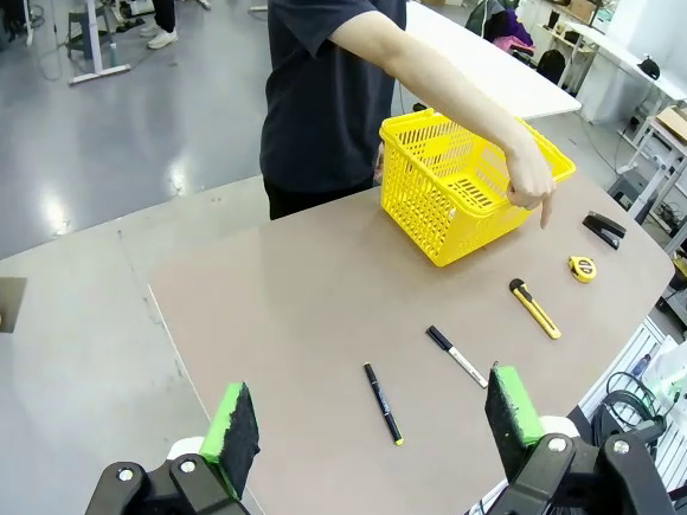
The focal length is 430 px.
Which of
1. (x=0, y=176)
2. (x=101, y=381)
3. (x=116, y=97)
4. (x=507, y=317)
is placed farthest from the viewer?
(x=116, y=97)

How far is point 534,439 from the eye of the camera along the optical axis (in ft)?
0.311

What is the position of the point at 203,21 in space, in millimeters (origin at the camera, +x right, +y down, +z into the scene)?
(-1330, -2231, 3495)

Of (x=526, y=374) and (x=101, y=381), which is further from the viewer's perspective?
(x=101, y=381)

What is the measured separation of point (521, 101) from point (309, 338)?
1.237 metres

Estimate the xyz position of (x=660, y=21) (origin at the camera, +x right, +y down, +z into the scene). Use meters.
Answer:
(2.844, -2.098, 2.648)

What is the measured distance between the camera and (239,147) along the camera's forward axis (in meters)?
2.380

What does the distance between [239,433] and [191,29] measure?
4.117 m

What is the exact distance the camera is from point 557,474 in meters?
0.079

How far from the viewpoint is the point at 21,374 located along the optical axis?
1.282 m

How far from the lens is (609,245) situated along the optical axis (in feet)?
3.106

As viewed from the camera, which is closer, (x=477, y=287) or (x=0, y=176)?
(x=477, y=287)

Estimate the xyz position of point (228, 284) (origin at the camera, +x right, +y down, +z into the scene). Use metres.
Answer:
(-0.190, 0.045, 0.690)

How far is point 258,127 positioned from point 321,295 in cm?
208.8

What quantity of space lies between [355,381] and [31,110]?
3.050 m

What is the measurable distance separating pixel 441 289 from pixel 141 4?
175.73 inches

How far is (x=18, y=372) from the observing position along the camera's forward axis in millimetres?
1282

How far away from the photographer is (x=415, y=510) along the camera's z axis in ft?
1.670

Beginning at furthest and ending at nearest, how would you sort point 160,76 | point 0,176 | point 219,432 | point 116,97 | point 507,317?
point 160,76 → point 116,97 → point 0,176 → point 507,317 → point 219,432

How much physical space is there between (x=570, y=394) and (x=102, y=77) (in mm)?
3394

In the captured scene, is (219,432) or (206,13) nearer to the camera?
(219,432)

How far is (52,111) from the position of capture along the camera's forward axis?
234.3 centimetres

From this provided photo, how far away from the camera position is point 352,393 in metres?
0.609
